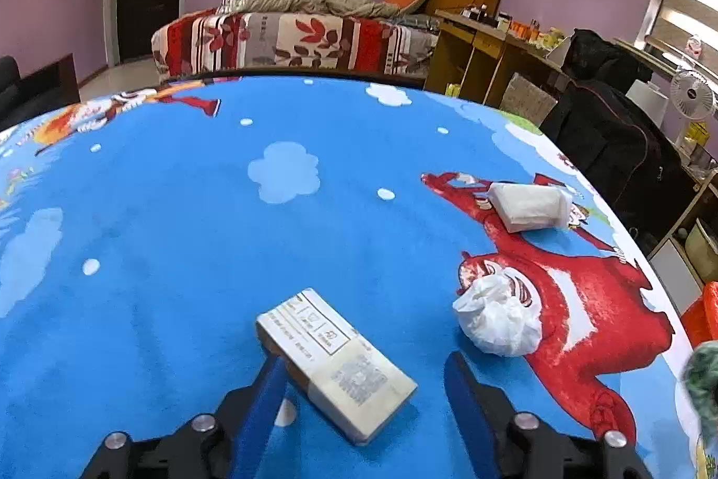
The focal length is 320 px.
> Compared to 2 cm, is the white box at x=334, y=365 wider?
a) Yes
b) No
a) Yes
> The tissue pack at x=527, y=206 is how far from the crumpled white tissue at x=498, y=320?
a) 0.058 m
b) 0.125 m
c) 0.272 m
b) 0.125 m
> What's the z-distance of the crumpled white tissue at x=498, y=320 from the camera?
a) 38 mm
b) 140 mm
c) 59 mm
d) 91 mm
b) 140 mm
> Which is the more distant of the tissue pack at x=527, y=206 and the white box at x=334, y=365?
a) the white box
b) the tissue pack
b) the tissue pack
